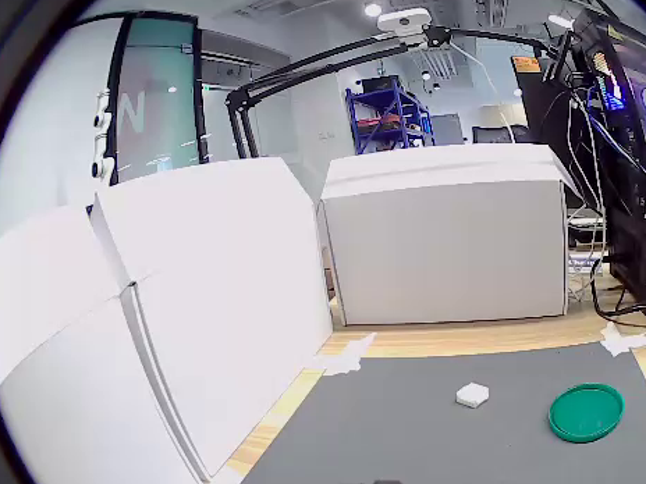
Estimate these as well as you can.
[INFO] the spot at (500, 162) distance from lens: 0.47 metres.
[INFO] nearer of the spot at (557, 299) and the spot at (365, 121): The spot at (557, 299).
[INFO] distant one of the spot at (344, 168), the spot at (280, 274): The spot at (344, 168).
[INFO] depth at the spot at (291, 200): 0.51 metres.
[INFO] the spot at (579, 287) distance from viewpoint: 0.53 metres.
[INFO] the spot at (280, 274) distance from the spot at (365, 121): 4.74 metres.
